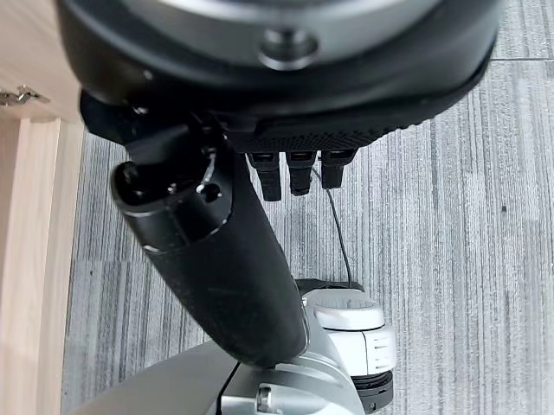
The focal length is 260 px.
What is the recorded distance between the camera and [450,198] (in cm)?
54.9

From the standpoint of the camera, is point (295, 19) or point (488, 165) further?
point (488, 165)

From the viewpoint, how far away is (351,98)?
1.98 inches

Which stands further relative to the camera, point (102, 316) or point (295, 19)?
point (102, 316)

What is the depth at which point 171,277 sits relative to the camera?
0.245ft

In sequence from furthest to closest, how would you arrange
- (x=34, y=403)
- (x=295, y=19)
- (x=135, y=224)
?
1. (x=34, y=403)
2. (x=135, y=224)
3. (x=295, y=19)

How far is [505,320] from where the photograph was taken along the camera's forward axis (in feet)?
1.672

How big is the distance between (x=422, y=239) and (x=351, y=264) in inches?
6.17

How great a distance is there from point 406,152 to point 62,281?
0.750 meters

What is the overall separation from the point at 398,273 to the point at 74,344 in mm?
667

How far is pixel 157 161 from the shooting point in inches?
2.38

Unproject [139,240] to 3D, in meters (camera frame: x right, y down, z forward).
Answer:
(-0.036, 0.006, 0.068)

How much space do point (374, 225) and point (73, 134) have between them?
63.7cm

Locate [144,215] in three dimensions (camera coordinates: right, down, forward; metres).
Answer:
(-0.031, 0.000, 0.062)

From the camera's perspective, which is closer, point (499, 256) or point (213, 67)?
point (213, 67)

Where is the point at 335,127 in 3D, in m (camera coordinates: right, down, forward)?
(0.014, -0.021, 0.062)

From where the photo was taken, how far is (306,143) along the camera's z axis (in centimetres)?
7.1

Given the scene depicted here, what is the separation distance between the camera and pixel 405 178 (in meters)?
0.563

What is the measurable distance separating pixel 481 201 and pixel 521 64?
311 millimetres

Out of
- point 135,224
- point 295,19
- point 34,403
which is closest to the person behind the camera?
point 295,19

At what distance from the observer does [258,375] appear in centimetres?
12.2

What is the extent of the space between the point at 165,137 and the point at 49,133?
0.586 m

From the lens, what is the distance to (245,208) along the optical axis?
0.252ft
